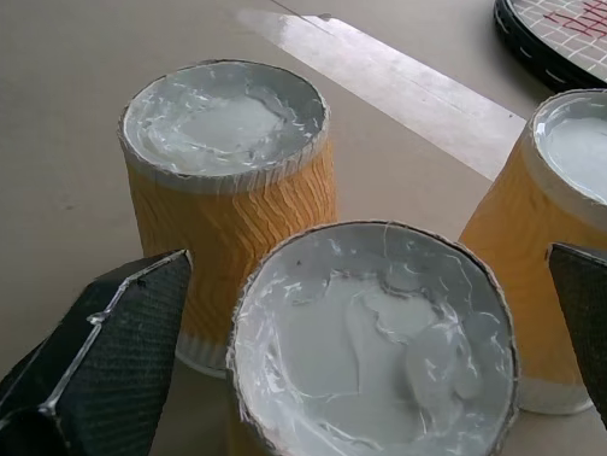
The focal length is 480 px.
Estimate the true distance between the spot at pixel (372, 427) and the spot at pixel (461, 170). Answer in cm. 17.8 centimetres
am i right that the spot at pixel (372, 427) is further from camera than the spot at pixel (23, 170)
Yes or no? no
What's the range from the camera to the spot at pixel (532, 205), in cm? 12.7 centimetres
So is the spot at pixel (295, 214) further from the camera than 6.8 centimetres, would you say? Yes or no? yes
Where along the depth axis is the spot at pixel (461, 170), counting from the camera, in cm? 22.8 centimetres
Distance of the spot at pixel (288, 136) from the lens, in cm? 12.5 centimetres
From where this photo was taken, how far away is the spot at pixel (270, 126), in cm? 12.8 centimetres
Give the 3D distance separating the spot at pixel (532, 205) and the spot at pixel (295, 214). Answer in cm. 6.5 centimetres
